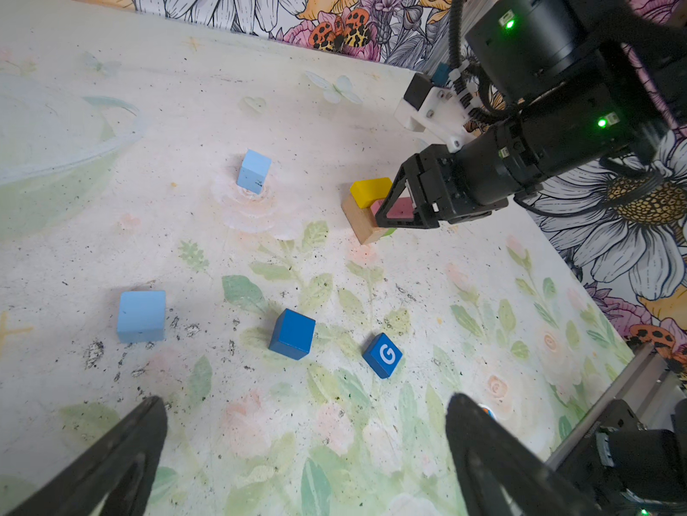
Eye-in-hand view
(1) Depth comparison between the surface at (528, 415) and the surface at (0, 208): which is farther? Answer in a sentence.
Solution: Comparing the surface at (528, 415) with the surface at (0, 208), the object at greater depth is the surface at (528, 415).
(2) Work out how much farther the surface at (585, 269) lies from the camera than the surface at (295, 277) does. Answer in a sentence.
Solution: Relative to the camera, the surface at (585, 269) is deeper than the surface at (295, 277) by 34.7 cm.
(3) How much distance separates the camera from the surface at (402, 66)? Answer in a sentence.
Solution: The surface at (402, 66) appears at a camera distance of 77.5 cm.
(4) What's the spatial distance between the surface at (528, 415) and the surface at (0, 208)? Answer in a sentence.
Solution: The straight-line distance between the surface at (528, 415) and the surface at (0, 208) is 57.2 cm.
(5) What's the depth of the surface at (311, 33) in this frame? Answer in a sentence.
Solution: From the lens, the surface at (311, 33) is about 58.5 cm away.
